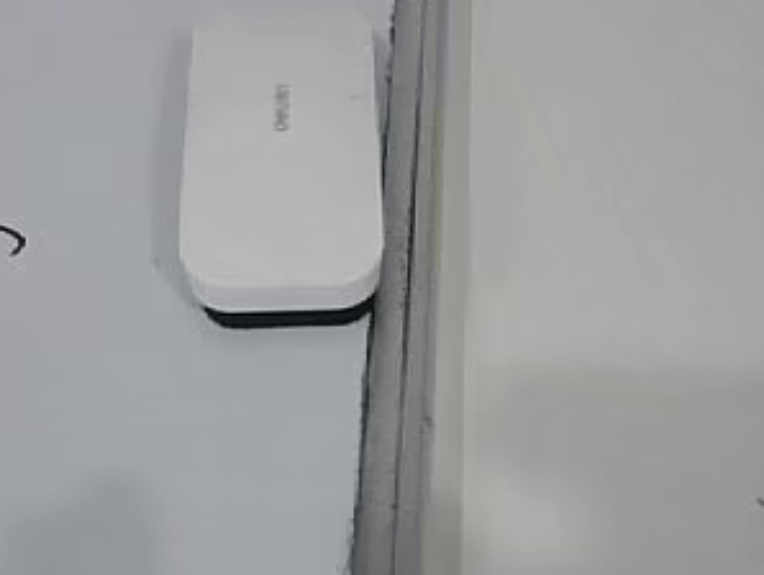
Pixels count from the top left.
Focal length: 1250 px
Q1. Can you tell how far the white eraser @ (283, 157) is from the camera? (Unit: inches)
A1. 15.0in

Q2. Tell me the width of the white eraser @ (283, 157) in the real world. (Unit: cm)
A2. 6.0cm

